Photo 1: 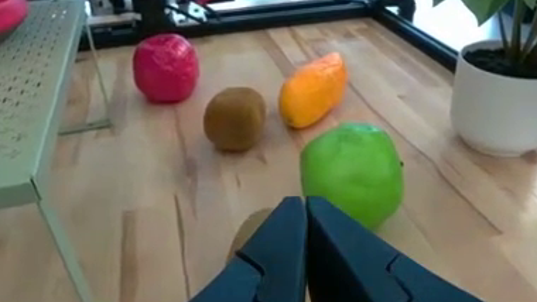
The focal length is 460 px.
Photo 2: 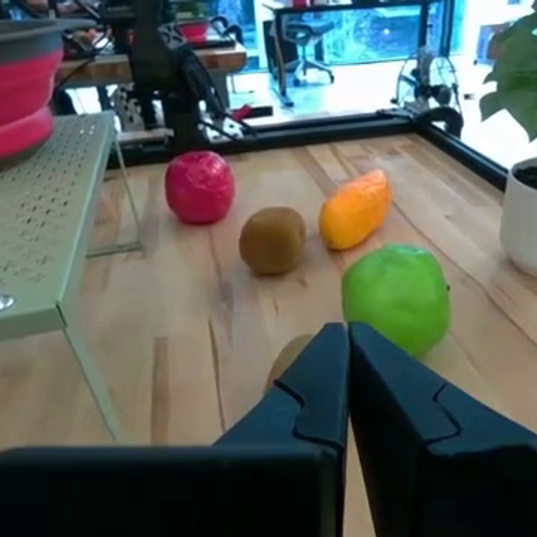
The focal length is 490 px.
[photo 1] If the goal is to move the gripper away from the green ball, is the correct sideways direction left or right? left
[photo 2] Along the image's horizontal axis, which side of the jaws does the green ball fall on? right
